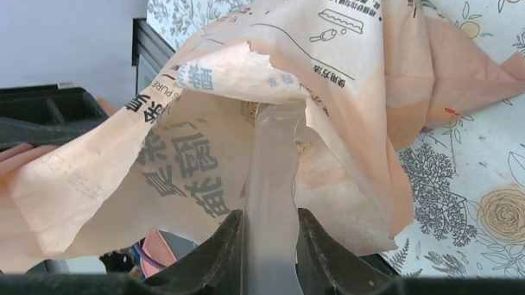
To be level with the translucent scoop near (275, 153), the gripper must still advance 2.2 centimetres.
